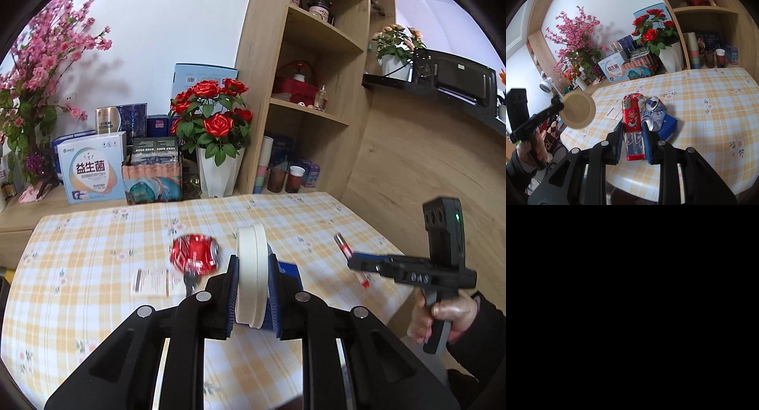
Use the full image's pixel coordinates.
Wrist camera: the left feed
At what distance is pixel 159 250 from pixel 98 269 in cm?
16.2

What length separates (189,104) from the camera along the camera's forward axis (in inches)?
19.52

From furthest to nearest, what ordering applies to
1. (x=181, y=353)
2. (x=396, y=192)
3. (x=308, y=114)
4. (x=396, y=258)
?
(x=308, y=114) > (x=396, y=192) > (x=396, y=258) > (x=181, y=353)

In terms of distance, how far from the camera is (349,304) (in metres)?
0.360

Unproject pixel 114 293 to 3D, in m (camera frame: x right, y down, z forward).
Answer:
(-0.267, 0.164, 0.284)

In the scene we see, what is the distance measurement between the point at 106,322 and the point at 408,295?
2.441 ft

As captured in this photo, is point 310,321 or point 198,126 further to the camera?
point 198,126

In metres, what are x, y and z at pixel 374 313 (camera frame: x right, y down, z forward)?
(0.285, 0.242, 0.337)

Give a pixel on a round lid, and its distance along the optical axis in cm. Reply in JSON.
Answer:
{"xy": [252, 271], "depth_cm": 12.0}

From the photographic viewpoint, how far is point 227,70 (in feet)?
2.215

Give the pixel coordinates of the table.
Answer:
(95,315)

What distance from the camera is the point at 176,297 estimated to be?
31.8cm

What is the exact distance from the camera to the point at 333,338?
5.5 cm

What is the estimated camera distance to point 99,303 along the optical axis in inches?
9.88

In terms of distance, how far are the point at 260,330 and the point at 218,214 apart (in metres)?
0.369

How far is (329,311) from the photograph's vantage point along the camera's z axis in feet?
0.226

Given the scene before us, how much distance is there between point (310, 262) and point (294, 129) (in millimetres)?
804

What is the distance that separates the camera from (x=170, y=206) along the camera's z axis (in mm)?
572

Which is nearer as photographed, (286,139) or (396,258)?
(396,258)
